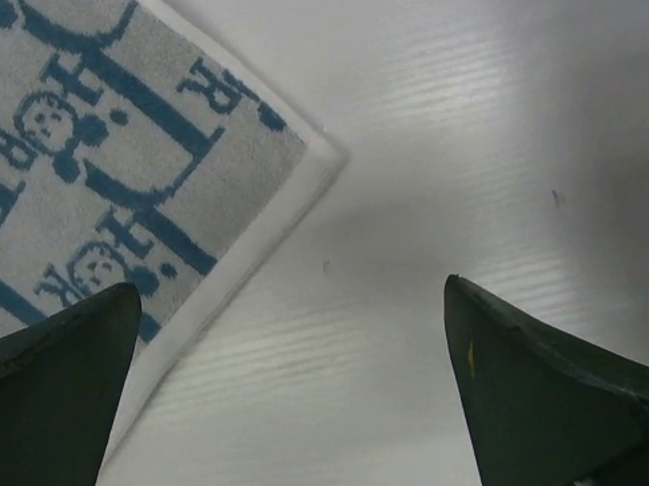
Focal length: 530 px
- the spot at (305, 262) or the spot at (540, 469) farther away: the spot at (305, 262)
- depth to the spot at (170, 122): 21.1 centimeters
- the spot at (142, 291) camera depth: 22.4 centimeters
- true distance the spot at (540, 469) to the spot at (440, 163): 12.9 centimeters
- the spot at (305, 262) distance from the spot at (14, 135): 13.6 centimeters
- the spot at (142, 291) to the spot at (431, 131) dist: 13.7 centimeters
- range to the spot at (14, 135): 21.9 centimeters
